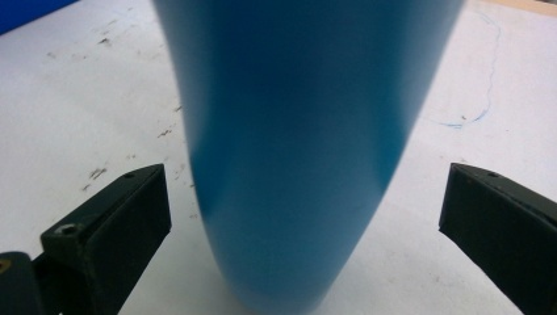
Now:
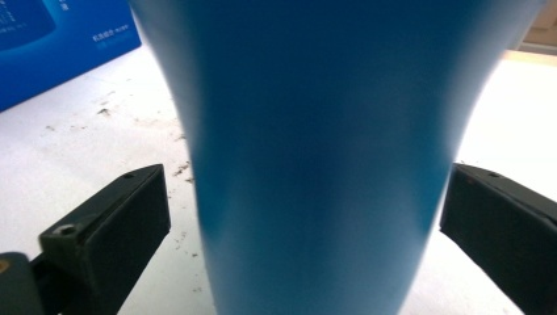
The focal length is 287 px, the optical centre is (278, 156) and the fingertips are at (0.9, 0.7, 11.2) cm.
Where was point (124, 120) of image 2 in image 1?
[125, 51]
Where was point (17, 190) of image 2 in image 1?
[23, 115]
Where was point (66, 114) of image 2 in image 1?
[67, 42]
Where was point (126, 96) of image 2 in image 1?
[128, 27]
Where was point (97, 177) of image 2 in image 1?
[100, 108]
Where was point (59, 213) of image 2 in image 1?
[66, 139]
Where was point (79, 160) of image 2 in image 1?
[82, 90]
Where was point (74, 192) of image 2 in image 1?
[78, 120]
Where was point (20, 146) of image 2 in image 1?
[22, 72]
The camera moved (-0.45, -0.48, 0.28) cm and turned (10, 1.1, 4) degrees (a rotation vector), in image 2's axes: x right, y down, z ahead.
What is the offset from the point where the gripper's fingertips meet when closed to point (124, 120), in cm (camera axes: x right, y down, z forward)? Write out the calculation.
In image 1: (125, 51)
Lens distortion: small
Without the rotation = (125, 51) rotated by (-10, -1.1, -4) degrees = (120, 115)
Disparity in y = 115 − 120 = -5 px, too small to triangulate
Depth by eye ≈ 24.1 cm
Right of the camera = (x − centre x) × depth / focal length = (124 − 278) × 24.1 / 287 = -12.9 cm
Down from the camera = (y − centre y) × depth / focal length = (120 − 156) × 24.1 / 287 = -3.0 cm
From the fingertips = (right, down, depth) − fingertips = (-12.9, -3.0, 24.1) − (0.9, 0.7, 11.2) = (-13.8, -3.7, 12.9) cm
Would the fingertips close on that exact spot? no
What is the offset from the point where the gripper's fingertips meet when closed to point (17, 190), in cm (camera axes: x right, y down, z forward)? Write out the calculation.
In image 1: (23, 115)
Lens distortion: small
Without the rotation = (23, 115) rotated by (-10, -1.1, -4) degrees = (14, 183)
Disparity in y = 183 − 190 = -7 px, too small to triangulate
Depth by eye ≈ 18.5 cm
Right of the camera ≈ -17.0 cm
Down from the camera ≈ 2.2 cm
From the fingertips = (right, down, depth) − fingertips = (-17.0, 2.2, 18.5) − (0.9, 0.7, 11.2) = (-17.9, 1.5, 7.3) cm
Would the fingertips close on that exact spot? no
